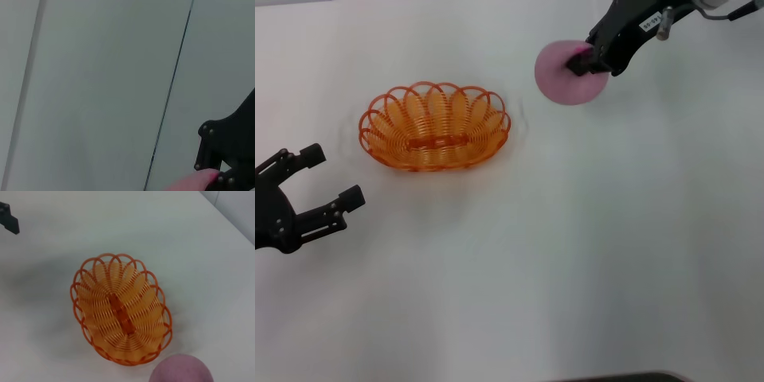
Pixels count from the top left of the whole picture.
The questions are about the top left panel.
what depth is the spot at pixel [71, 181] at
Answer in centimeters. Just the number.
76.5
What's the as-the-crow-flies distance from the spot at pixel [20, 109] to the spot at pixel [94, 102] in centimeters? Just the number.
16.2
Estimate the camera's range to the spot at pixel [64, 152]. Answer in centimeters. Just the number.
72.9
Estimate the distance between the camera and the spot at pixel [252, 7]. Answer in centimeters. Just the number.
92.2
So how far away from us is the spot at pixel [94, 102] in this picture in centimeters? Just the number.
76.7
From this vantage point, how far off is the spot at pixel [161, 41] in centimeters? Just the number.
90.5
Given the spot at pixel [94, 45] and the spot at pixel [20, 109], return the one closer to the camera.
spot at pixel [20, 109]
